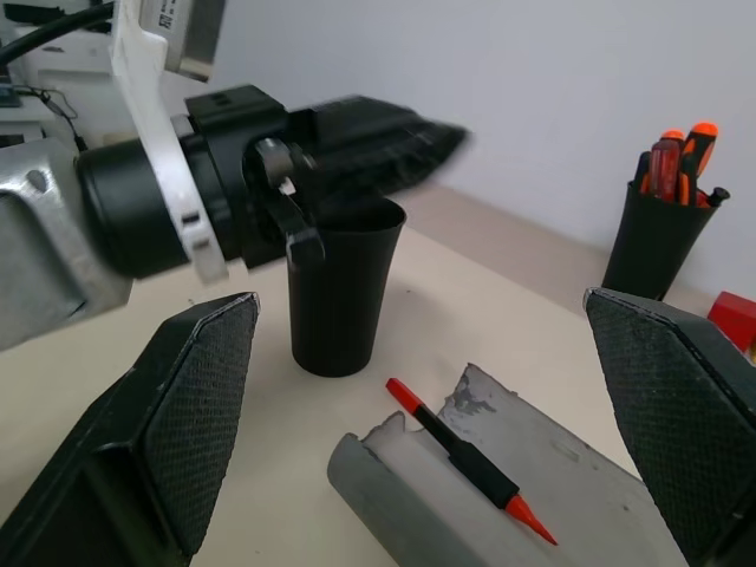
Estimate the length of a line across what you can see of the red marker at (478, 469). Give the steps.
Physical size ≈ 13.2 cm
Edge pixels: (387, 384), (557, 543)
Size in pixels = √((557 − 387)² + (543 − 384)²) = 233 px
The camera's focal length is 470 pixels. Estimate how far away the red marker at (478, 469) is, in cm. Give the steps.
Distance = focal length × physical size / size in pixels = 470 × 13.2 / 233 = 26.6 cm
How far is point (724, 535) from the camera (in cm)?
6.2
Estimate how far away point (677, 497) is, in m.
0.071
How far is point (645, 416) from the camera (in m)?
0.079
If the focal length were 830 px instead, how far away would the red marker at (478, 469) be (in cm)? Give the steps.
Distance = focal length × physical size / size in pixels = 830 × 13.2 / 233 = 47.0 cm
